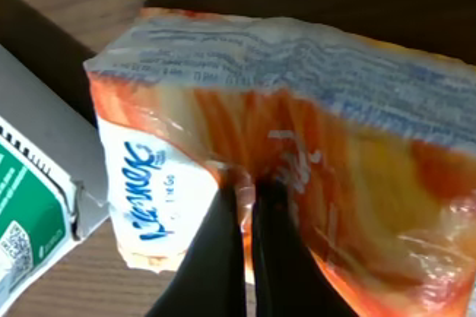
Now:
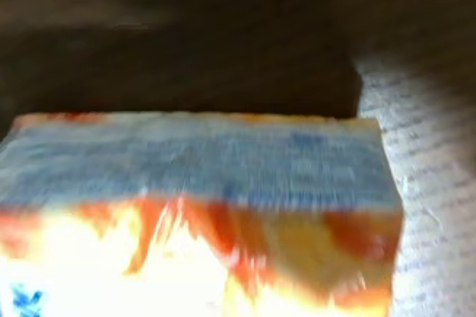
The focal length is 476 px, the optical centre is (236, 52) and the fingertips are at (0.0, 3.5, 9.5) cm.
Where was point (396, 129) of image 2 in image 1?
out of view
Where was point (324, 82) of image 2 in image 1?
[457, 20]
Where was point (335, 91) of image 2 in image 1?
[467, 32]
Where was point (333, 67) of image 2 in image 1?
[471, 5]
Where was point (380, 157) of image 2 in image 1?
out of view
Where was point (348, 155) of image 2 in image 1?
[462, 97]
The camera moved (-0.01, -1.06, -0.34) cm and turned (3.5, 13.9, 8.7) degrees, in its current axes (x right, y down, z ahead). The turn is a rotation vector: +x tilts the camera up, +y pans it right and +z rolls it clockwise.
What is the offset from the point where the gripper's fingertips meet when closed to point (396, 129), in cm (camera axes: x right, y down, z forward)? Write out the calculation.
Match in image 1: out of view, so can't triangulate
Estimated depth ≈ 9.9 cm
Right of the camera = (x - centre x) × depth / focal length = (396 - 236) × 9.9 / 476 = 3.3 cm
Down from the camera = (y - centre y) × depth / focal length = (129 - 52) × 9.9 / 476 = 1.6 cm
Offset = (right, down, depth) - fingertips = (3.3, 1.6, 9.9) - (0.0, 3.5, 9.5) = (3.3, -1.9, 0.4) cm
If I closed now, would that point be between the fingertips? maybe
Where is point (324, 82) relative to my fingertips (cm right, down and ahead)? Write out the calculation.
Match in image 1: (457, 20)
Lens distortion: small
Without the rotation = (457, 20) rotated by (-3.5, -13.9, -8.7) degrees = (324, 28)
Shift in y = 28 - 82 = -54 px
Pixels from centre = 28 - 52 = -24 px
Depth = (focal length × move down - pixels from centre × move ahead) / shift = (476 × (-1.06) - (-24) × (-0.34)) / (-54) = (-504.56 - 8.16) / (-54) = -512.72 / (-54) = 9.5 cm
Right of the camera = (x - centre x) × depth / focal length = (324 - 236) × 9.5 / 476 = 1.8 cm
Down from the camera = (y - centre y) × depth / focal length = (82 - 52) × 9.5 / 476 = 0.6 cm
Offset = (right, down, depth) - fingertips = (1.8, 0.6, 9.5) - (0.0, 3.5, 9.5) = (1.8, -2.9, 0.0) cm
If I closed now, would that point be between the fingertips? no
